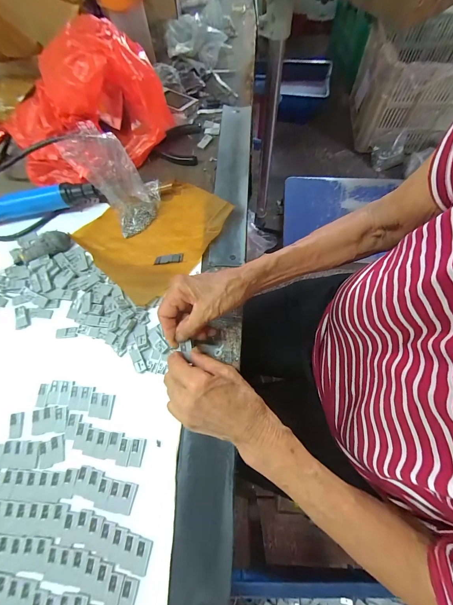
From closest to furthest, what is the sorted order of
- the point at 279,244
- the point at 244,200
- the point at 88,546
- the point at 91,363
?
the point at 88,546 → the point at 91,363 → the point at 244,200 → the point at 279,244

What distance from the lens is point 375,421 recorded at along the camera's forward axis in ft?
0.794

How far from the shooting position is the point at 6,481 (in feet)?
0.936

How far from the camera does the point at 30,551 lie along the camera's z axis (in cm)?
26.0

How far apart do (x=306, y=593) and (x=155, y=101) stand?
714 mm

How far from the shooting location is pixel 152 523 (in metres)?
0.260

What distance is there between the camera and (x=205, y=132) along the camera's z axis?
48.8 centimetres

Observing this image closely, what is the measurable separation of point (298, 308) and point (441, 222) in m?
0.261

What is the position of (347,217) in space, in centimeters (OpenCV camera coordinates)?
(15.2, -10.7, 33.2)

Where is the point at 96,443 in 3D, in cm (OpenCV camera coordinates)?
(-14.4, 15.6, 29.3)

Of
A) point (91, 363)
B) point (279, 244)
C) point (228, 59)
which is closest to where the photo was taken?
point (91, 363)

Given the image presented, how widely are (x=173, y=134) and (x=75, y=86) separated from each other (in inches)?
6.20

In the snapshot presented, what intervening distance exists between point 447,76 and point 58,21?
4.302ft

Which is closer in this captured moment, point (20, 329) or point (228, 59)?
point (20, 329)

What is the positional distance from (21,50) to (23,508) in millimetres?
768

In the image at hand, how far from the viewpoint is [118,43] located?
393 mm

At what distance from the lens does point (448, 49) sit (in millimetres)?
1243

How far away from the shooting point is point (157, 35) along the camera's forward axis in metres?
0.637

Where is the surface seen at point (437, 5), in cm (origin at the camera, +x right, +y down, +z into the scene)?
(85.3, -119.6, 107.6)

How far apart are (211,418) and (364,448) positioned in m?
0.149

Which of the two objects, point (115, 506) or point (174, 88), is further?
point (174, 88)

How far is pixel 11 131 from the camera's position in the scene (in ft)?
1.542

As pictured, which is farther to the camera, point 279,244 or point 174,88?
point 279,244
